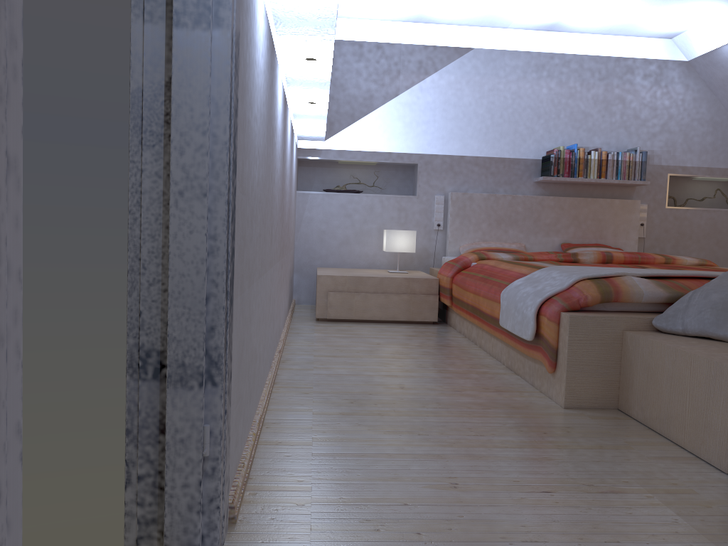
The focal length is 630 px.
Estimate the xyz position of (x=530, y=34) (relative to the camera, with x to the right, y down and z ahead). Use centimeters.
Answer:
(141, -201, 531)

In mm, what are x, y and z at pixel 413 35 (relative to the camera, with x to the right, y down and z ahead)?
(411, -1970, 5240)

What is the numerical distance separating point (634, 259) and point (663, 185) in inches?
59.7

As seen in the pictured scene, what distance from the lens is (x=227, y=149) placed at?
119 centimetres

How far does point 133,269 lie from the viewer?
122 cm

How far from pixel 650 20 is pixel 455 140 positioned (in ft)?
5.78

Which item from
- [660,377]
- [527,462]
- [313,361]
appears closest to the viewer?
[527,462]

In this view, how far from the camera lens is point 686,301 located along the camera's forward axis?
93.8 inches

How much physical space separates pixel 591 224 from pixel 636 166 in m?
0.60

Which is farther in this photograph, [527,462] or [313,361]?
[313,361]

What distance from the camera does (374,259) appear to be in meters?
5.35

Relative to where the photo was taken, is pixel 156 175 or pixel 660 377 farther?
pixel 660 377

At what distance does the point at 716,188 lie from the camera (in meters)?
5.84

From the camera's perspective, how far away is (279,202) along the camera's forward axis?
9.51 feet

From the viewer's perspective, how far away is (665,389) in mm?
2095

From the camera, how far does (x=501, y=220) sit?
209 inches

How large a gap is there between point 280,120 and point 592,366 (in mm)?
1667

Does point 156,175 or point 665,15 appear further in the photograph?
point 665,15

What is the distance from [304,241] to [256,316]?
133 inches

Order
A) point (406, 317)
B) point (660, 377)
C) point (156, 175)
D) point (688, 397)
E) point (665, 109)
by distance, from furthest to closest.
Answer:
point (665, 109) → point (406, 317) → point (660, 377) → point (688, 397) → point (156, 175)

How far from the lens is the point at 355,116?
5.25m

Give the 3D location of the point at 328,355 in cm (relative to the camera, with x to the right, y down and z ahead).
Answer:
(-18, 42, 322)

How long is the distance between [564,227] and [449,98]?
1.46 metres
